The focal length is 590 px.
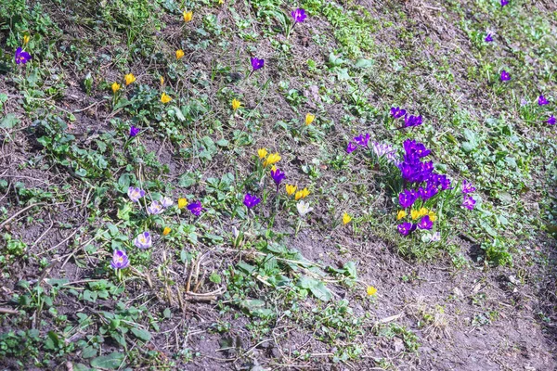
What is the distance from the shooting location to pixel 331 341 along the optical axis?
2.94m

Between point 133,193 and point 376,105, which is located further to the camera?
point 376,105

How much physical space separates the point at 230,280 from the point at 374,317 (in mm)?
801

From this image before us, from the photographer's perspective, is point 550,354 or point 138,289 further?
point 550,354

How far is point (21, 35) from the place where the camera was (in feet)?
11.8

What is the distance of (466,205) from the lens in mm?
4008

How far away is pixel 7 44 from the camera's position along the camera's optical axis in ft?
11.6

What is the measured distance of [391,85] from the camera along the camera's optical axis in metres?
4.73

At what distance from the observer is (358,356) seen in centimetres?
294

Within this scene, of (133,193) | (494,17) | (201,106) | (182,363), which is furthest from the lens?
(494,17)

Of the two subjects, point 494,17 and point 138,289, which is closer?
point 138,289

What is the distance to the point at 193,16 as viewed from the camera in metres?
4.31

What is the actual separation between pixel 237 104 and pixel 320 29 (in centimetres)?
150

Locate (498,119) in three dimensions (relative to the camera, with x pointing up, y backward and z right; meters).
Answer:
(0.57, -5.05, 1.87)

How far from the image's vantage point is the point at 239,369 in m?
2.66

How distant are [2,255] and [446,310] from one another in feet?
7.77

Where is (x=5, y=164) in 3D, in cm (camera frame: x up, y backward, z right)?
(11, -308, -142)

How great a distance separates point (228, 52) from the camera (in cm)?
421

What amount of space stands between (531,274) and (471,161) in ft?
3.32

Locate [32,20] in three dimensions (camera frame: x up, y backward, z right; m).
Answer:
(1.03, -3.70, -1.54)

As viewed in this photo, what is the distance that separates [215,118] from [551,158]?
2964mm

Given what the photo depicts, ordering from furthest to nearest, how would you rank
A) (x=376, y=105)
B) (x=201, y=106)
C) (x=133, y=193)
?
(x=376, y=105), (x=201, y=106), (x=133, y=193)

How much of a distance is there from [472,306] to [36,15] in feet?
10.6
